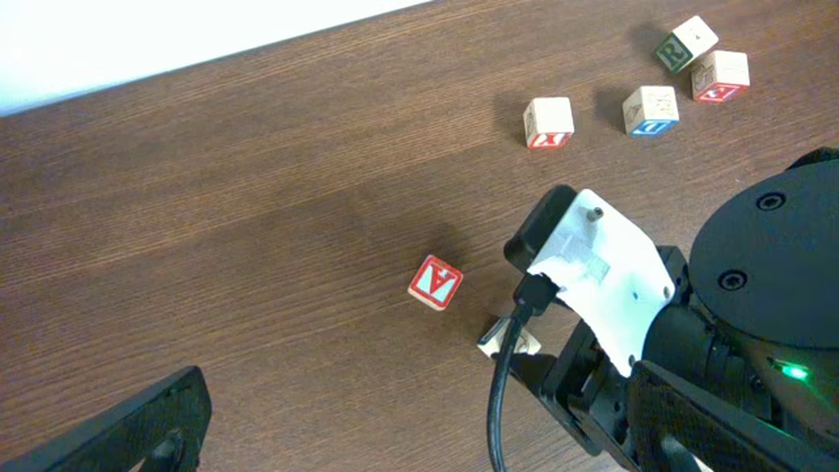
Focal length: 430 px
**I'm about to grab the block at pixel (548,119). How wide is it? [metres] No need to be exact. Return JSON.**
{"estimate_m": 0.04}

